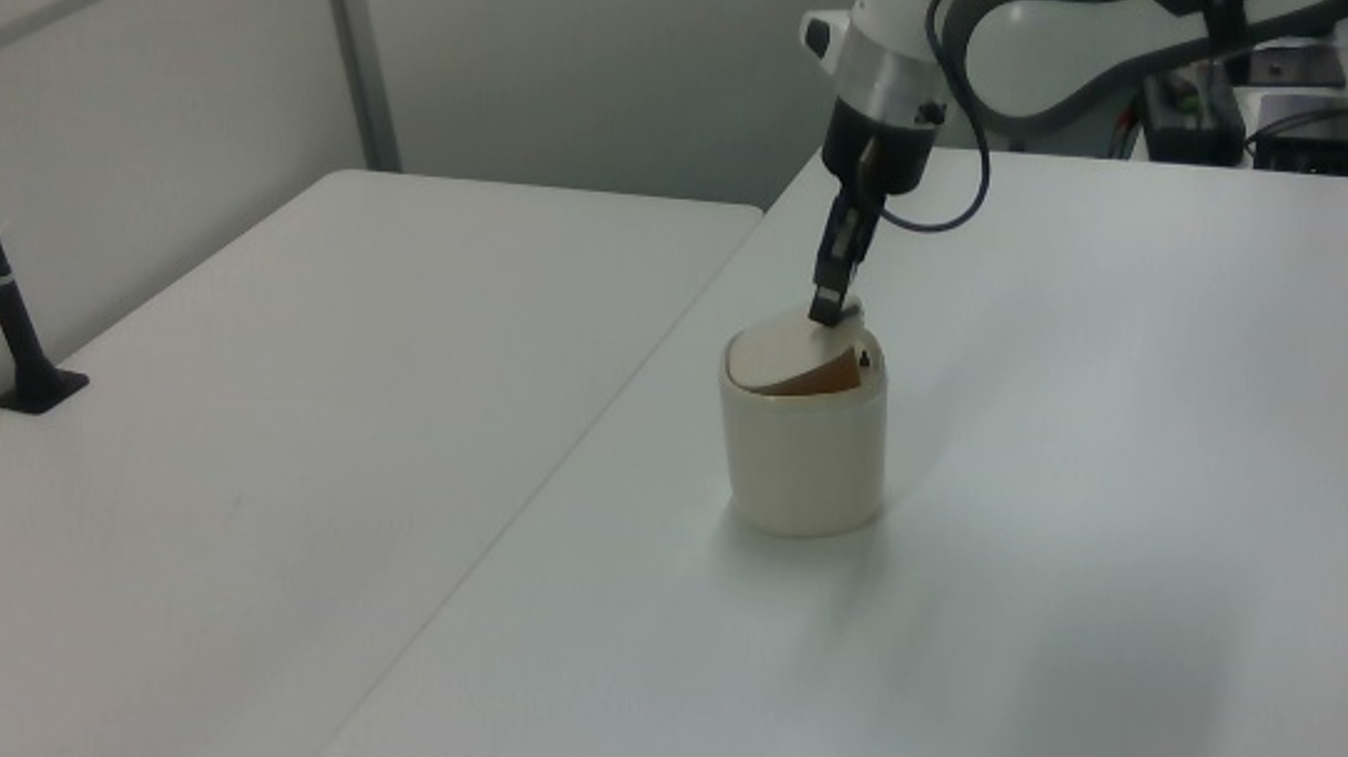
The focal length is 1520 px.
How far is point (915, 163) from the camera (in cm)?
105.5
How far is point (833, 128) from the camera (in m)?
1.057
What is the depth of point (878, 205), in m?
1.113
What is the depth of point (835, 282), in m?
1.118
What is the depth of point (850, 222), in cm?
107.5
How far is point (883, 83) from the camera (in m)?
1.004
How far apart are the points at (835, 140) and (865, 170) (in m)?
0.030
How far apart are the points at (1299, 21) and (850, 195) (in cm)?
32.7
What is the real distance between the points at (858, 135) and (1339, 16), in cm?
32.2
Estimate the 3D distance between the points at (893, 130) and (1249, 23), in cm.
27.3
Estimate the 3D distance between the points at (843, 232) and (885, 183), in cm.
4.5
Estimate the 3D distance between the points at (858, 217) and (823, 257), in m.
0.037
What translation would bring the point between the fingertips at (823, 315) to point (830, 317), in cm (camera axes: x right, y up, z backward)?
0.5, -0.4, 1.4
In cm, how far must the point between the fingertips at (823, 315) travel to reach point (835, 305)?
2.0
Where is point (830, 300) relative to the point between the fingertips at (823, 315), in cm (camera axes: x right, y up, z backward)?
0.4, 0.7, 2.7
